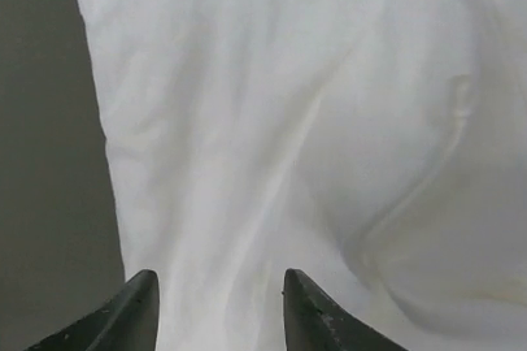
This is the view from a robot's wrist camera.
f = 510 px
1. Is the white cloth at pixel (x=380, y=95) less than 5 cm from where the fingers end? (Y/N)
N
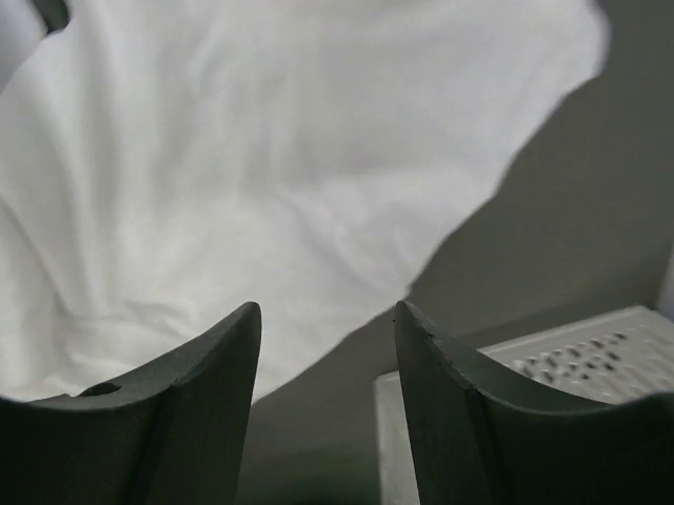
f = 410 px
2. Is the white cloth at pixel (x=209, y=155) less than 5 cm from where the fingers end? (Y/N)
N
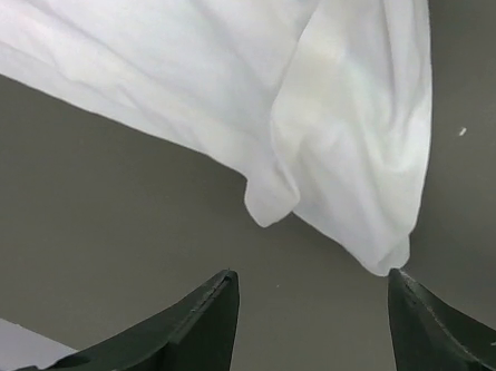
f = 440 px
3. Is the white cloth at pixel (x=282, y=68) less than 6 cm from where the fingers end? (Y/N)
N
